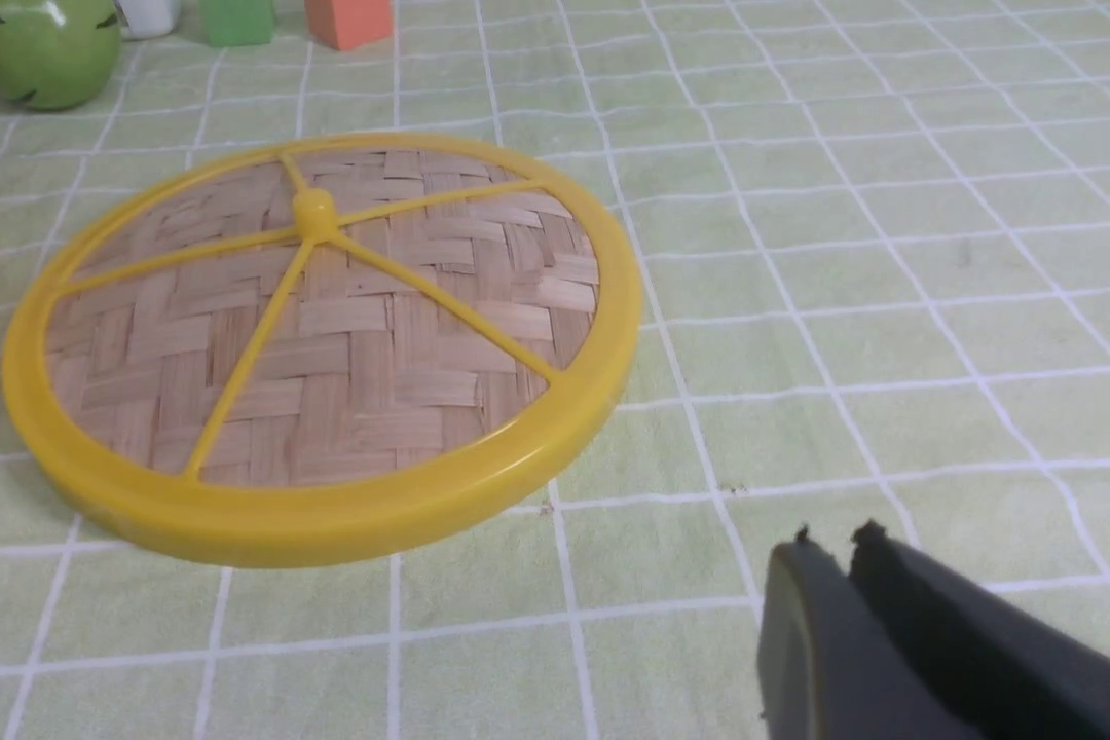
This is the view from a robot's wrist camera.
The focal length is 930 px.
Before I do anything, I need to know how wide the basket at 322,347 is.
21.1 cm
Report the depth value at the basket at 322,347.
29.8 cm
